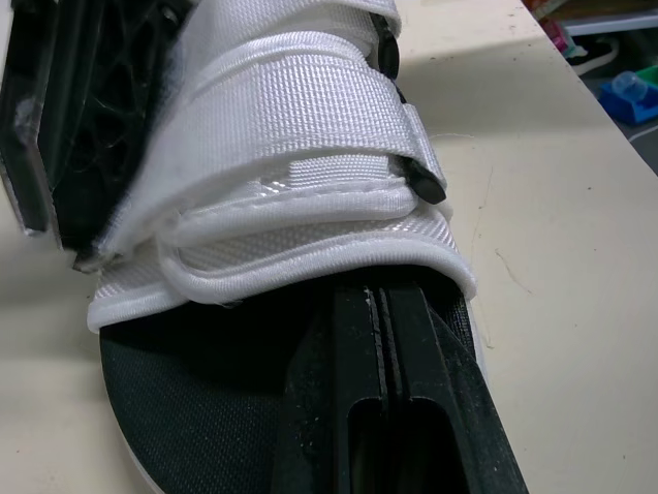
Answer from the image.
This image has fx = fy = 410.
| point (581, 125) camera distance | 16.0 cm |
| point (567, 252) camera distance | 11.9 cm |
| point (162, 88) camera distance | 10.5 cm |
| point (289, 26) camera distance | 9.5 cm |
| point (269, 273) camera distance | 7.6 cm |
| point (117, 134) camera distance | 10.0 cm |
